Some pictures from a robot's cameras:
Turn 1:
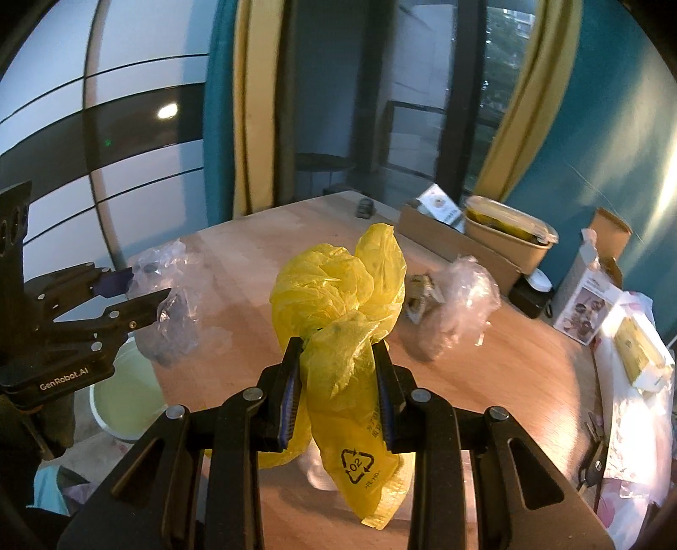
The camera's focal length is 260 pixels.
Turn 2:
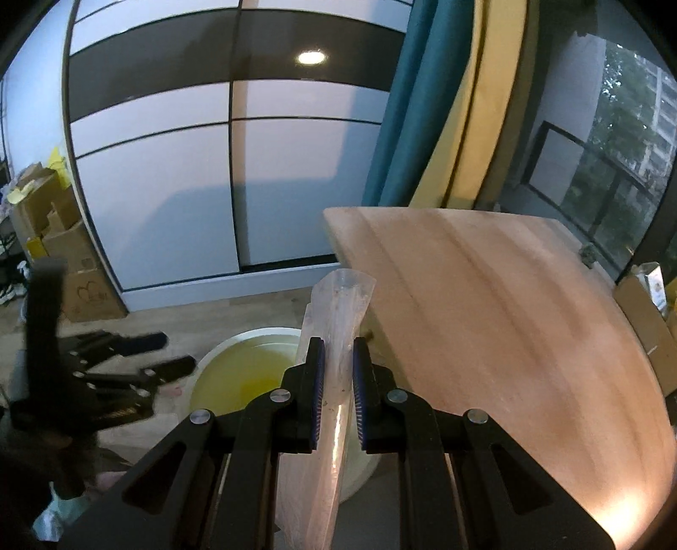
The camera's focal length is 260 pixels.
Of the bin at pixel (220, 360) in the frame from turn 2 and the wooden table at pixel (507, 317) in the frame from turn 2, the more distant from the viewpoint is the bin.
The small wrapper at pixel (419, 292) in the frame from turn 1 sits 31.3 cm from the camera.
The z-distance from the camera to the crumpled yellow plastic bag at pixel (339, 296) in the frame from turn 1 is 13.3 cm.
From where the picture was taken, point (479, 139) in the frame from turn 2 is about 44.1 cm away.
